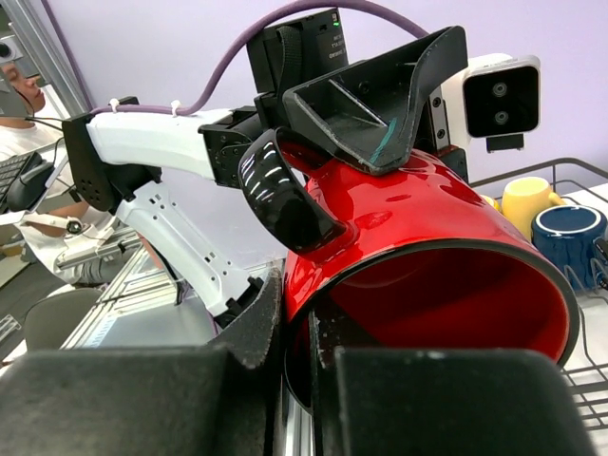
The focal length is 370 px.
How far back from the lens is the spot at pixel x=593, y=408 (m)? No need to be exact. 0.38 metres.
depth check: the spot at pixel x=504, y=347 vs the pale yellow mug at x=529, y=201, which is farther The pale yellow mug at x=529, y=201.
What's the camera's distance to the spot at pixel x=435, y=117 (m)? No need to be exact. 0.22 metres.
Let me know the depth of the spot at pixel x=326, y=186. I need it in m. No need to be exact. 0.14 metres.
Can you tell how far the spot at pixel x=472, y=85 is from the camera (m)? No need to be exact. 0.23 metres.
